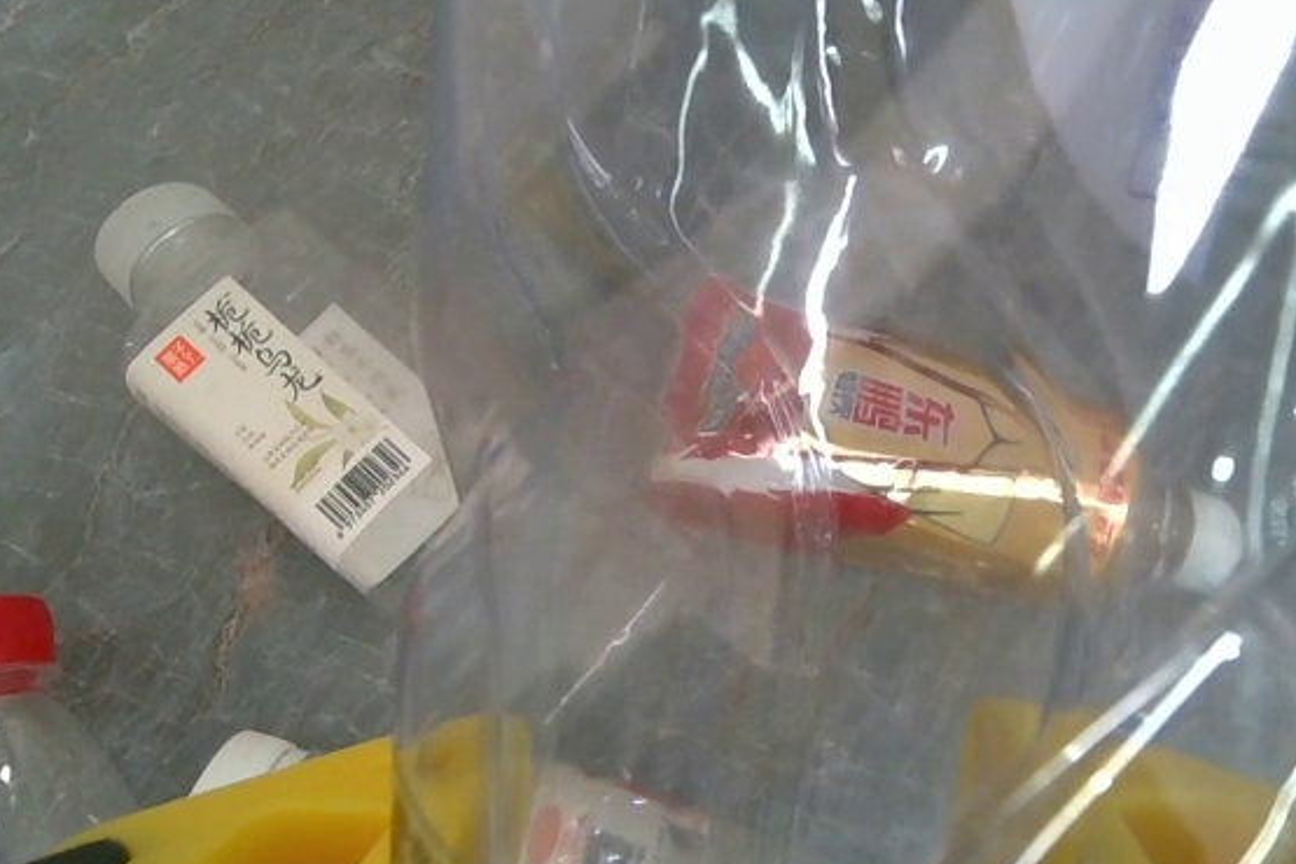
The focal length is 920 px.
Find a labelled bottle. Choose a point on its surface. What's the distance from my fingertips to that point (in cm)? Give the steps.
Where the fingertips would meet: pixel (735, 746), depth ≈ 9.4 cm
Labelled bottle: pixel (265, 344), depth ≈ 24.6 cm
Forward = object depth - fingertip depth = 24.6 - 9.4 = 15.2 cm
Right of the fingertips ≈ -12.5 cm
Down from the fingertips ≈ -5.1 cm
Straight-line distance = √(forward² + right² + down²) = √(15.2² + (-12.5)² + (-5.1)²) = 20.3 cm
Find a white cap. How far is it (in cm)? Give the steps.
Pixel: (157, 211)
Edge pixels: (103, 272), (201, 189)
Size in pixels = √((201 - 103)² + (272 - 189)²) = 128 px
True size ≈ 3.6 cm
Depth = focal length · true size / size in pixels = 920 · 3.6 / 128 = 25.9 cm
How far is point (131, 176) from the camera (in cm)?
31.1
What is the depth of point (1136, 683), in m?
0.30
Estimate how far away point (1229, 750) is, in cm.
29.6
